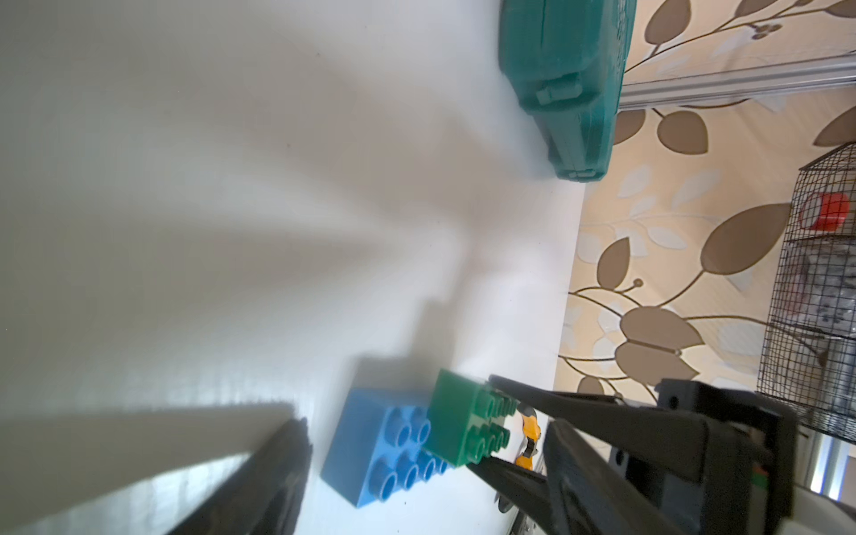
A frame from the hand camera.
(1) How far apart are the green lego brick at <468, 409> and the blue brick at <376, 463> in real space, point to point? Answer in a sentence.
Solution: As the crow flies, the green lego brick at <468, 409> to the blue brick at <376, 463> is 43mm.
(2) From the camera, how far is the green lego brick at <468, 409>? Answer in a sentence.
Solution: From the lens, the green lego brick at <468, 409> is about 128mm away.
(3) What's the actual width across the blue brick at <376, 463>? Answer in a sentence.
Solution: The real width of the blue brick at <376, 463> is roughly 42mm.
